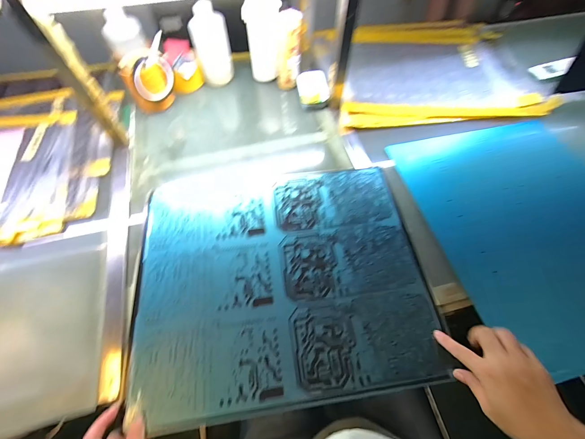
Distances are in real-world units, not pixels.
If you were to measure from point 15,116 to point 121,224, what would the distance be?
1.358ft

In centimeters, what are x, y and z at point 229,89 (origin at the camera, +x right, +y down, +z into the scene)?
(-16.8, -34.5, 72.3)

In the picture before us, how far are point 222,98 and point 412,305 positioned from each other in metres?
0.665

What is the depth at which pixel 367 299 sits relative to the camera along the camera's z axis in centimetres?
45.1

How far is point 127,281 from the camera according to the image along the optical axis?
46.3 centimetres

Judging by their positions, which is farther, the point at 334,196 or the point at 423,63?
the point at 423,63

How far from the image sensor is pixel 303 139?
632mm

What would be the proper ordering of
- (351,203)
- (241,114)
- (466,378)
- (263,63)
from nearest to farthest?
(466,378)
(351,203)
(263,63)
(241,114)

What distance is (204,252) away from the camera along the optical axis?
1.594ft

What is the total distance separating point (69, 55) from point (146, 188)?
0.797 feet

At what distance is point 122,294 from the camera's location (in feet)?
1.486

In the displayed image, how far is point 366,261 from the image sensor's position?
0.481 m

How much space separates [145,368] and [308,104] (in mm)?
617

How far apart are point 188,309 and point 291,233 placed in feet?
0.708

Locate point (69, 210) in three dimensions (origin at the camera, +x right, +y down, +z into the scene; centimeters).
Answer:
(-42.8, -1.7, 52.0)

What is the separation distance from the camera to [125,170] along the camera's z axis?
575 millimetres

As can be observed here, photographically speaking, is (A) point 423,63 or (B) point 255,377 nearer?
(B) point 255,377

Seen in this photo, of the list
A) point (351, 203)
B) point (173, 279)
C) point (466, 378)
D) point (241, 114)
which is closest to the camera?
point (466, 378)

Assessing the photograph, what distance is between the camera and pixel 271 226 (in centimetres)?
51.0

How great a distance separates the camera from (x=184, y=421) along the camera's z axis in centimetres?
37.1

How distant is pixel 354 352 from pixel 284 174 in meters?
0.353

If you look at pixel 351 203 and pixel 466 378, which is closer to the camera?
pixel 466 378

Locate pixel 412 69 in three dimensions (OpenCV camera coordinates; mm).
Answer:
(317, -397, 718)
